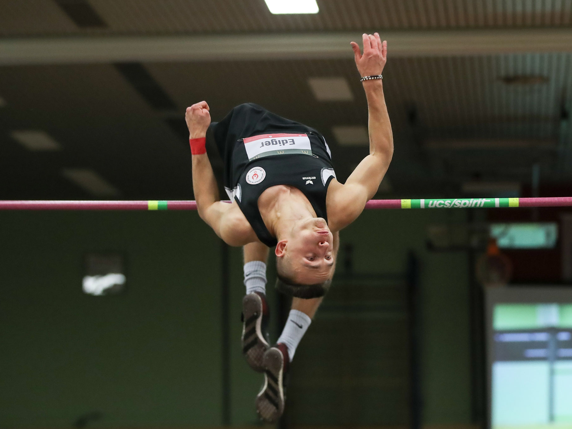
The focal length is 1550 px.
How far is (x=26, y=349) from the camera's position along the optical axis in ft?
63.6

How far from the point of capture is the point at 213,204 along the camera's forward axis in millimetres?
6320

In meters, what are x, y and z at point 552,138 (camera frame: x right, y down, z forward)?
(2.50, -0.72, 14.51)

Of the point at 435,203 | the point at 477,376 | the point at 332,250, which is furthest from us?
the point at 477,376

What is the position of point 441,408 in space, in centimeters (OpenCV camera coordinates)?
(185, 231, 1844)

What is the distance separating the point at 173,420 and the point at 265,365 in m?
12.6

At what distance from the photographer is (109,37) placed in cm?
1056

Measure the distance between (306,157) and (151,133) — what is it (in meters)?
8.36

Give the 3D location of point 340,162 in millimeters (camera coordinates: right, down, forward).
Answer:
(559, -542, 15977)

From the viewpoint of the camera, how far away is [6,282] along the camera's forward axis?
64.3ft

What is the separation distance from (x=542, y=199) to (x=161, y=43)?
4.27 meters

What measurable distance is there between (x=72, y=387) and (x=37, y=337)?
0.77 meters

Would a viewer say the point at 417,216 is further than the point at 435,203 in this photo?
Yes

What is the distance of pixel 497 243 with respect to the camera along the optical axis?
53.9 feet

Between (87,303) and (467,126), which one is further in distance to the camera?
(87,303)

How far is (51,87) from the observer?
1229 cm

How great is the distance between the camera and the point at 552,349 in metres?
17.2

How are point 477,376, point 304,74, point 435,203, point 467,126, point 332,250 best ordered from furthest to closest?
1. point 477,376
2. point 467,126
3. point 304,74
4. point 435,203
5. point 332,250

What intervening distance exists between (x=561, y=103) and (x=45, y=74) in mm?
4217

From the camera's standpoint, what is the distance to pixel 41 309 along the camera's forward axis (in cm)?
1947

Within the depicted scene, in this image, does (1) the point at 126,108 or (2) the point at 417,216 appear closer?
(1) the point at 126,108

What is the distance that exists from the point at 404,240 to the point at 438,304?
880 mm

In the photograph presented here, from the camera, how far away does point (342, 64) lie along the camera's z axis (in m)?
11.2
